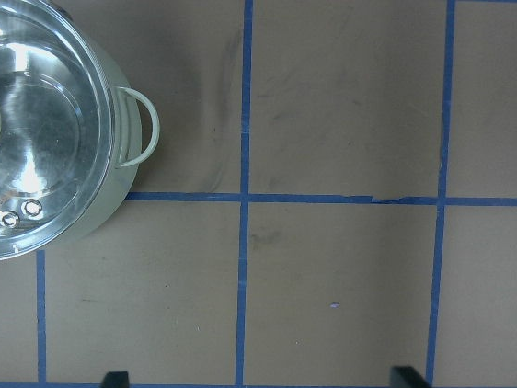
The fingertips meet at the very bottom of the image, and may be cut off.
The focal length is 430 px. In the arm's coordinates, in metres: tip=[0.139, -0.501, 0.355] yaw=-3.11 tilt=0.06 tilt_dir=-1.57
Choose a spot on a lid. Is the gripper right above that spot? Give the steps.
Lid: at (21, 106)
Going straight down, the gripper lands at: (235, 258)
Gap right in the image ~ -0.203 m
Gap up in the image ~ 0.160 m
Image right, in the arm's axes = (cos(yaw), sin(yaw)) = (cos(-3.11), sin(-3.11)) = (-1.000, -0.032)
Image up, in the arm's axes = (-sin(yaw), cos(yaw)) = (0.032, -1.000)
Move = gap right * image right + gap up * image up = -0.203 * (-1.000, -0.032) + 0.160 * (0.032, -1.000) = (0.208, -0.154) m
Goal = tip + move = (0.139, -0.501) + (0.208, -0.154) = (0.347, -0.655) m
Length of the move = sqrt(0.208**2 + (-0.154)**2) = 0.259 m
Lined up (within 0.02 m)? 0.259 >= 0.02, so no
